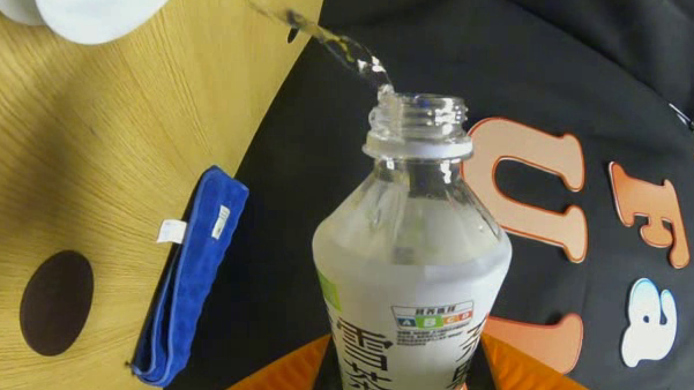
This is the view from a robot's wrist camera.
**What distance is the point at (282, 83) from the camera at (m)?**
Estimated at 0.646m.

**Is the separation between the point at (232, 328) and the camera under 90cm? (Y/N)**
Y

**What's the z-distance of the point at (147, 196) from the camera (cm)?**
35.5cm or so.

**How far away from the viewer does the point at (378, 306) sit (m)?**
Approximately 0.083m.

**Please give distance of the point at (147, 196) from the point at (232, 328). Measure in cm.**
I'd say 25.5cm.

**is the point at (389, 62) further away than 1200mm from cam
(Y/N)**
N

